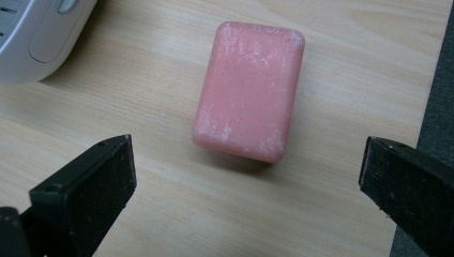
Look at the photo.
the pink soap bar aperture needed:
50 mm
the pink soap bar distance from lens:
126 mm
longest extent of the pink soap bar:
75 mm
